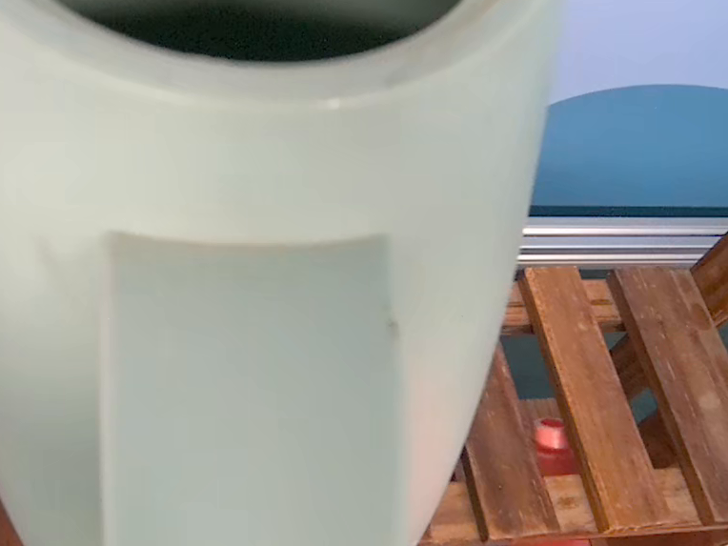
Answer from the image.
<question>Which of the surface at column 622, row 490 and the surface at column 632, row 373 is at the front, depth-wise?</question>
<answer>the surface at column 622, row 490</answer>
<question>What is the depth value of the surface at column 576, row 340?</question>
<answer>0.240 m</answer>
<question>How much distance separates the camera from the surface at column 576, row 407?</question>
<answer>0.227 m</answer>
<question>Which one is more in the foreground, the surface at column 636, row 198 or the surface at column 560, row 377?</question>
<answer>the surface at column 560, row 377</answer>
